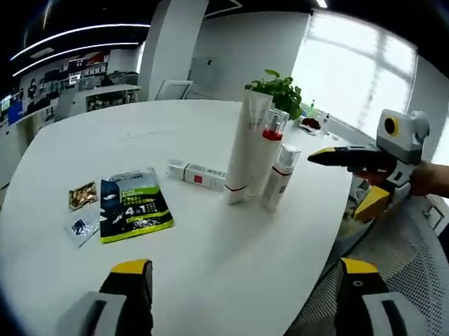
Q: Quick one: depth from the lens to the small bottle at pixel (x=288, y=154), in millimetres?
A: 246 millimetres
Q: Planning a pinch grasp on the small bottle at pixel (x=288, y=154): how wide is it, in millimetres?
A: 32 millimetres
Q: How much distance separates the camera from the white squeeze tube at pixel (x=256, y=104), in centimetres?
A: 20.5 centimetres
